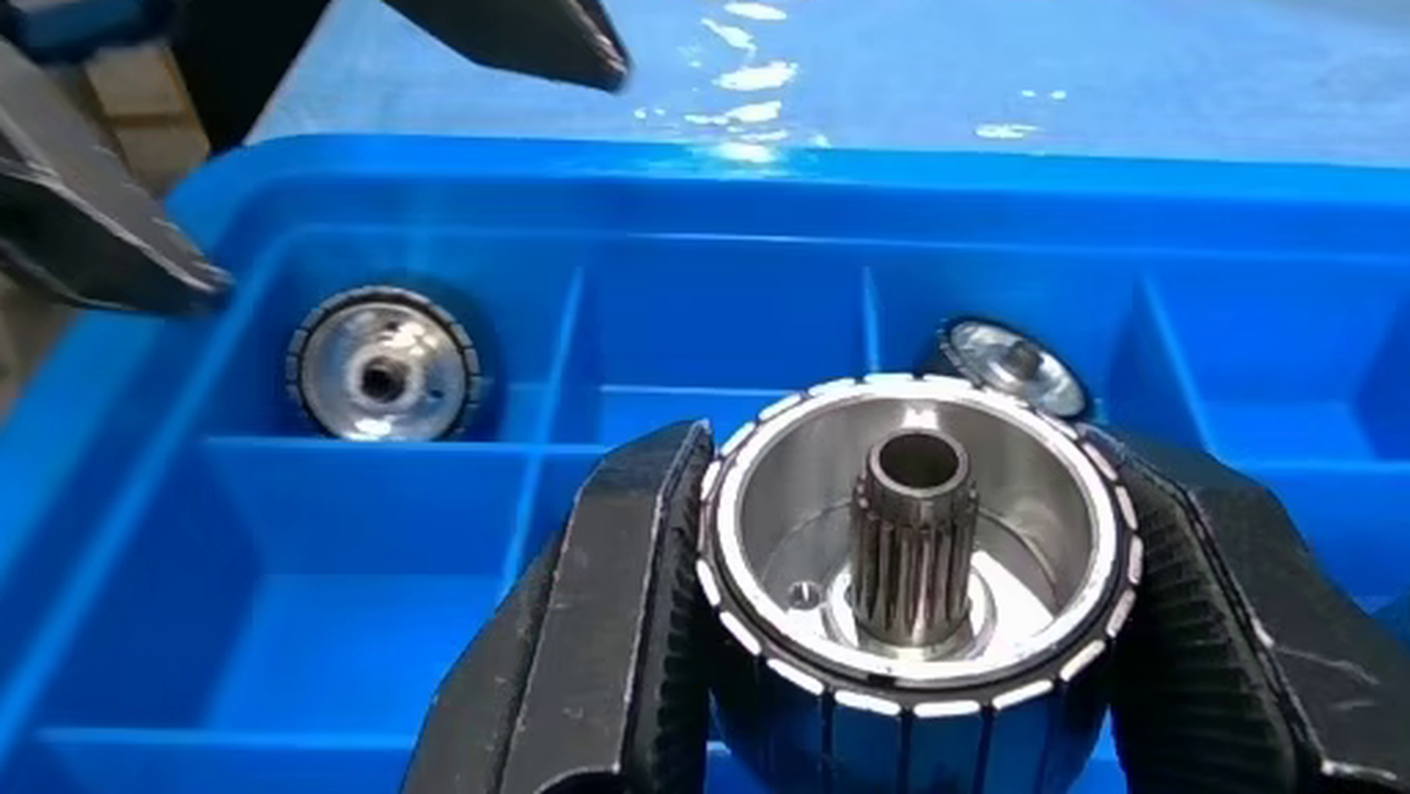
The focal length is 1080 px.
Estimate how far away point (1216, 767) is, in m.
0.067
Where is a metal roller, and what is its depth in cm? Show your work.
Position in the image: (913, 614)
Opposite edges: (703, 560), (1106, 657)
Apparent size = sqrt((1106 - 703)**2 + (657 - 560)**2) = 415 px
Actual size ~ 3.0 cm
Distance = focal length * actual size / apparent size = 1080 * 3.0 / 415 = 7.8 cm
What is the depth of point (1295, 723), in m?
0.060
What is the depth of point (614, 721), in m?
0.061
